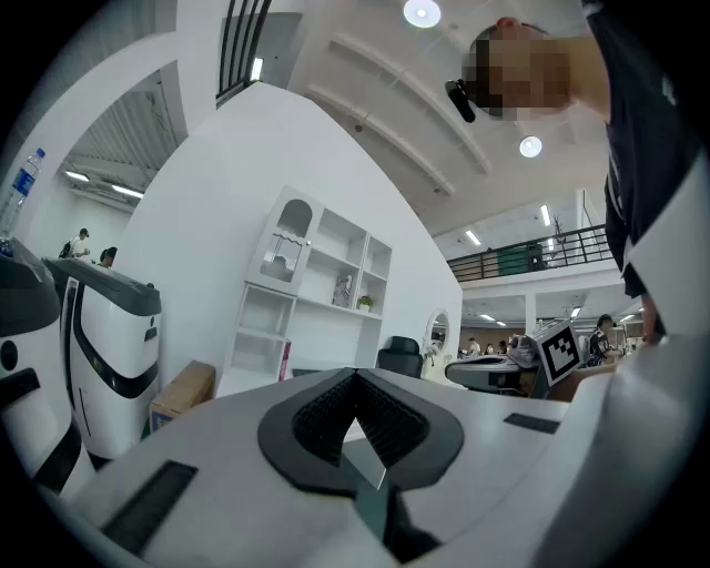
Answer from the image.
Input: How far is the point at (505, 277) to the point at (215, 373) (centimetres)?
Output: 576.8
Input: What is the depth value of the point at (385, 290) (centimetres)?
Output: 144.1
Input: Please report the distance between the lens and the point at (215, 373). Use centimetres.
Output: 88.7
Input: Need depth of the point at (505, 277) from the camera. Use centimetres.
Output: 360.8
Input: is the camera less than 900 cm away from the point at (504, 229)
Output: Yes.
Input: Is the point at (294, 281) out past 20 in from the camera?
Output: Yes.
